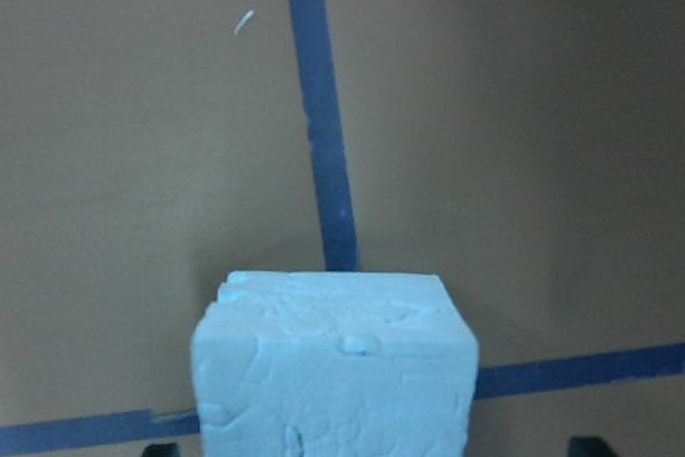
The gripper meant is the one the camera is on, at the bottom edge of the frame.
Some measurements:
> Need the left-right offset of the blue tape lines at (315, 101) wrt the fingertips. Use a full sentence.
The lateral move that lines the hand up with the blue tape lines at (315, 101) is 1.4 cm to the left.
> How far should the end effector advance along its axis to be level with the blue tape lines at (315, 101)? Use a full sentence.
Counting only the direction the gripper points, the blue tape lines at (315, 101) is ahead of the jaw tips by 2.8 cm.
